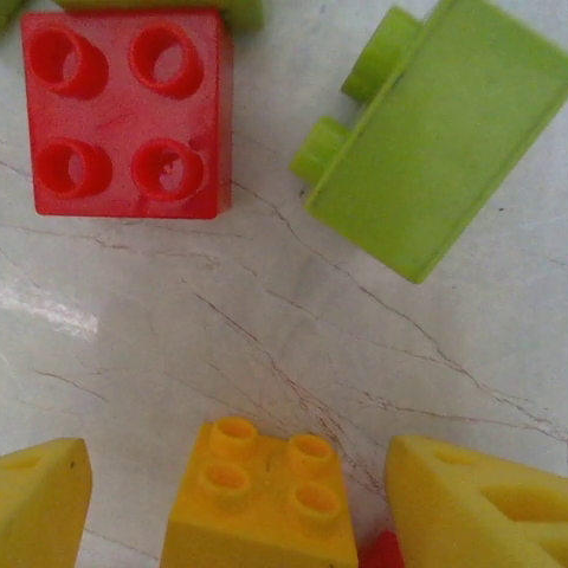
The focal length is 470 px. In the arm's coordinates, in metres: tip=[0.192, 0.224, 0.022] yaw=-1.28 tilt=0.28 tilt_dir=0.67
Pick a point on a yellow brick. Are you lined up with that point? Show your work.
Yellow brick: pixel (264, 485)
Spot straight below the gripper: (236, 460)
Offset right in the picture ≈ 0.006 m
Offset up in the picture ≈ -0.001 m
Picture right, in the arm's axes = (cos(yaw), sin(yaw)) = (cos(-1.28), sin(-1.28)) = (0.287, -0.958)
Picture up, in the arm's axes = (-sin(yaw), cos(yaw)) = (0.958, 0.287)
Move = offset right · picture right + offset up · picture up = 0.006 · (0.287, -0.958) + (-0.001) · (0.958, 0.287) = (0.001, -0.006) m
Goal = tip + move = (0.192, 0.224) + (0.001, -0.006) = (0.193, 0.218) m
Distance to move = √(0.001² + (-0.006)²) = 0.006 m
Lined up (within 0.02 m)? 0.006 < 0.02, so yes
